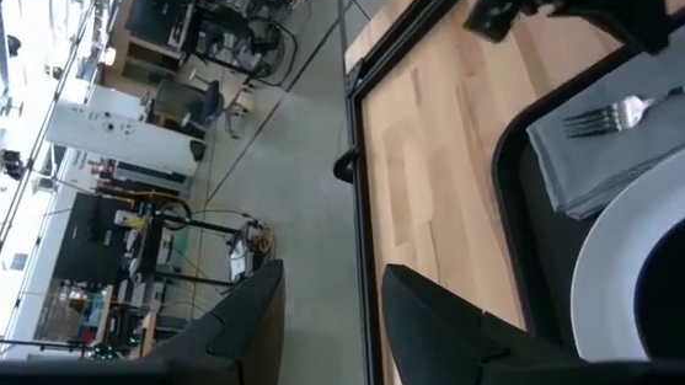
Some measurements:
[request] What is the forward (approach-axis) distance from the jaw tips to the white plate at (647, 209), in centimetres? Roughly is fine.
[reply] 21 centimetres
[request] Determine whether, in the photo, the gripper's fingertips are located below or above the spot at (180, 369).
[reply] Above
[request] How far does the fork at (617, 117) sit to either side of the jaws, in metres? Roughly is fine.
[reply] 0.28 metres to the right
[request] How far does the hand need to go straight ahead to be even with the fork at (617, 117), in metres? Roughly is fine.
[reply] 0.27 metres
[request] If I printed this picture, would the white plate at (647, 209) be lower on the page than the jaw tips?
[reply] No
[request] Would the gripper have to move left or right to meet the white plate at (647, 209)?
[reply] Right
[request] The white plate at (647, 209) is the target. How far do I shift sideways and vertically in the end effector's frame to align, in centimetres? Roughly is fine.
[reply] 28 centimetres to the right / 6 centimetres down
